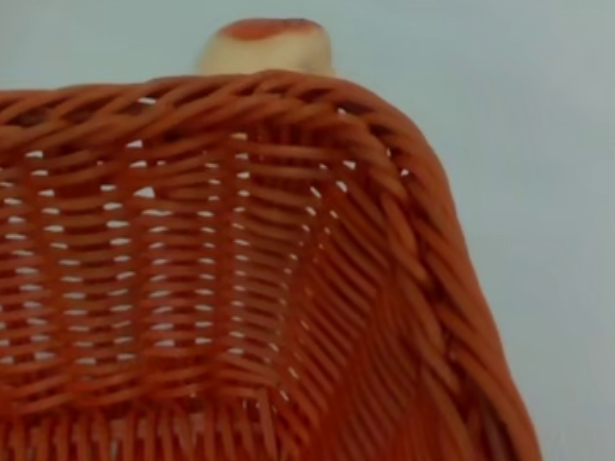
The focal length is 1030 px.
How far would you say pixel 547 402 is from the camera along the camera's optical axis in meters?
0.38

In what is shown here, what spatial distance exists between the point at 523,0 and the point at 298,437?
327 millimetres

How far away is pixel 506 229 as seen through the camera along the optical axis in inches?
17.19

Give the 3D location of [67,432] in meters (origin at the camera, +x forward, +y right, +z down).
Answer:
(0.313, -0.072, 0.061)

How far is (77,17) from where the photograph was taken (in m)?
0.46

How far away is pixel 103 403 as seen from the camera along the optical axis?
12.59 inches

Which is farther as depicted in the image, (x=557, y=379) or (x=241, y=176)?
(x=557, y=379)

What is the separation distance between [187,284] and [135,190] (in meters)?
0.04

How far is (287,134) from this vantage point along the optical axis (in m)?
0.26

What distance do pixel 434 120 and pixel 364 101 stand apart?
0.22m

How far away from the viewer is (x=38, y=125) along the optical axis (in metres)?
0.24

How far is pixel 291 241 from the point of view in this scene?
28.4 cm

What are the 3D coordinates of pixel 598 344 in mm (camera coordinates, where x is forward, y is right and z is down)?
(408, 111, 43)

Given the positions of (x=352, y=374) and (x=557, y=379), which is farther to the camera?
(x=557, y=379)

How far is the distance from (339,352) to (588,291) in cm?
17.1

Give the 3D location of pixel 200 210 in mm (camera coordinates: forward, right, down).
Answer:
(274, -28, -5)

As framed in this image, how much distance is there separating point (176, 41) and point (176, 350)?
194mm

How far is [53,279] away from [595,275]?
9.47 inches

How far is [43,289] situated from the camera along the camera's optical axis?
0.28 metres

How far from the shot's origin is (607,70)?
1.757 feet

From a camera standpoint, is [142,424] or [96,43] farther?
[96,43]
